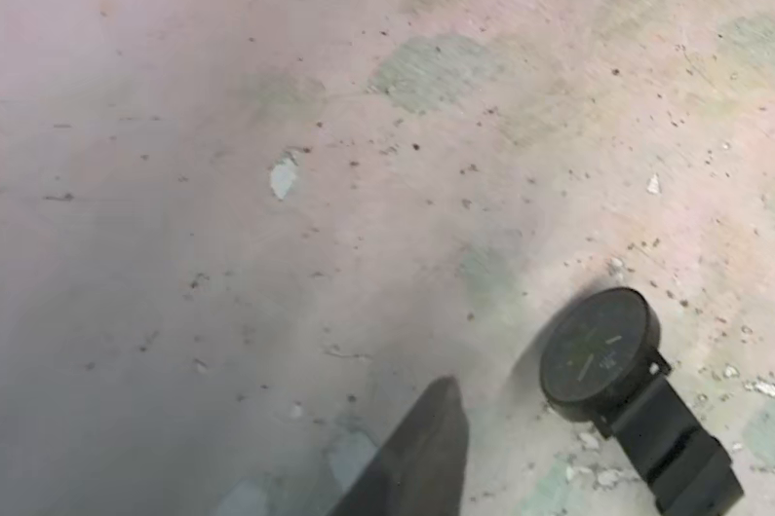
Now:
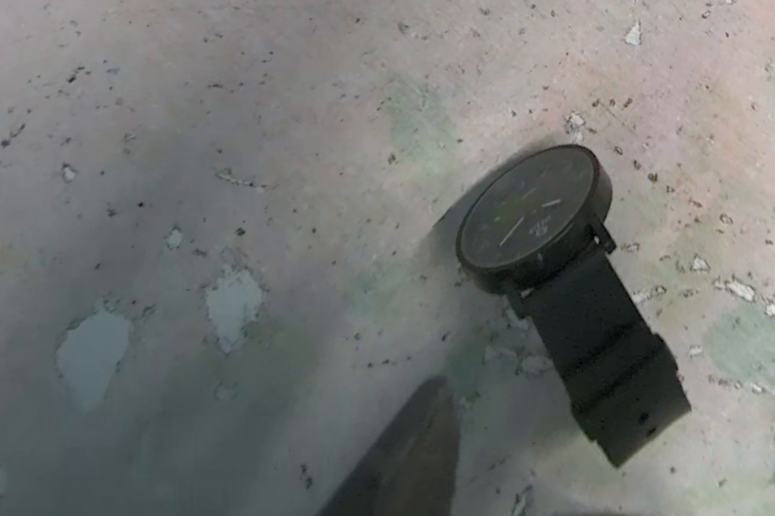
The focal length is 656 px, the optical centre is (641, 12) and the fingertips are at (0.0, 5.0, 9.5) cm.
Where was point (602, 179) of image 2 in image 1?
[651, 314]
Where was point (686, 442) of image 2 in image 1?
out of view
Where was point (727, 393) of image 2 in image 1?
[767, 479]
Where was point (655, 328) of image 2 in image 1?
[711, 433]
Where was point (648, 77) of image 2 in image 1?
[670, 219]
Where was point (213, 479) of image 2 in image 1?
out of view
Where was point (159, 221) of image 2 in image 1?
[281, 399]
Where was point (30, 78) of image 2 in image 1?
[159, 289]
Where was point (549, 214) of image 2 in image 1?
[614, 349]
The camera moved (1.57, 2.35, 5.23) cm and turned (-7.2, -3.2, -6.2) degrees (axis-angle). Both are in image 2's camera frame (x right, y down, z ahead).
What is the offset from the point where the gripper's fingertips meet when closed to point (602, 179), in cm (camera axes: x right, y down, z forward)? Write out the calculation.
Match in image 1: (651, 314)
Lens distortion: small
Without the rotation = (651, 314) rotated by (7.2, 3.2, 6.2) degrees = (659, 221)
Shift in x = 659 - 602 = 57 px
Pixels from centre = 659 - 641 = 18 px
Depth = (focal length * move right - pixels from centre * move ahead) / shift = (656 * 1.57 - 18 * 5.23) / 57 = (1029.92 - 94.14) / 57 = 935.78 / 57 = 16.4 cm
Right of the camera ~ -1.0 cm
Down from the camera ~ 3.9 cm
Offset = (right, down, depth) - fingertips = (-1.0, 3.9, 16.4) - (0.0, 5.0, 9.5) = (-1.0, -1.1, 6.9) cm
Between the fingers? no
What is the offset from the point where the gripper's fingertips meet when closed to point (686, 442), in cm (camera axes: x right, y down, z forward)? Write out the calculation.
Match in image 1: out of view, so can't triangulate
Estimated depth ~ 16.6 cm
Right of the camera ~ 1.2 cm
Down from the camera ~ 10.2 cm
Offset = (right, down, depth) - fingertips = (1.2, 10.2, 16.6) - (0.0, 5.0, 9.5) = (1.2, 5.2, 7.1) cm
Between the fingers? no
